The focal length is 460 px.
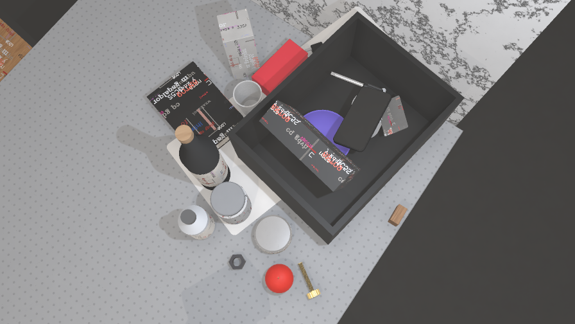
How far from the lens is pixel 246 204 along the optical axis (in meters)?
0.98

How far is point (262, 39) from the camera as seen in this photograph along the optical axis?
3.929ft

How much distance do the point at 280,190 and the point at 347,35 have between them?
0.39m

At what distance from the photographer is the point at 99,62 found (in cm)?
119.5

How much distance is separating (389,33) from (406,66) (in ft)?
1.29

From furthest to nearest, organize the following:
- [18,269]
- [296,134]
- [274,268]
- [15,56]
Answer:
[15,56] → [18,269] → [274,268] → [296,134]

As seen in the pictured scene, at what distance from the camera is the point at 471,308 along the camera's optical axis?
189.1cm

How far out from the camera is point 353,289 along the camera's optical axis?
101.8cm

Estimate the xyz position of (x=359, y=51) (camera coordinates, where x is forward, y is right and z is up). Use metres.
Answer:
(1.123, 0.175, 0.270)

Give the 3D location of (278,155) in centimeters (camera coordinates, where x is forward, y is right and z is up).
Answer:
(110.6, -2.2, 1.6)

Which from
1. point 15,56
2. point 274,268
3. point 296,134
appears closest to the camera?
point 296,134

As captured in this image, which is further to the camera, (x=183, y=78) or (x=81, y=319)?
(x=183, y=78)

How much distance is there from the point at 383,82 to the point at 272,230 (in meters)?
0.46

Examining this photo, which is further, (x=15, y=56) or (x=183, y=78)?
(x=15, y=56)

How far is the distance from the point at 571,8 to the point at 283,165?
1.98m

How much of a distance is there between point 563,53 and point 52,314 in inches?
92.46

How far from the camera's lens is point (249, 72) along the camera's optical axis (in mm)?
1152

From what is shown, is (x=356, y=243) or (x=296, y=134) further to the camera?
(x=356, y=243)

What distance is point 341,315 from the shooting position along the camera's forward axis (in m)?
1.00

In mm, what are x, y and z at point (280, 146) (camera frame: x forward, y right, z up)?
(1112, -18, 38)

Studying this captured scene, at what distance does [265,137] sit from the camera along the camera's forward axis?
1119mm

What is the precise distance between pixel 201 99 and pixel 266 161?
0.723 ft

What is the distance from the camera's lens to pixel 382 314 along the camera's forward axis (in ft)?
6.22
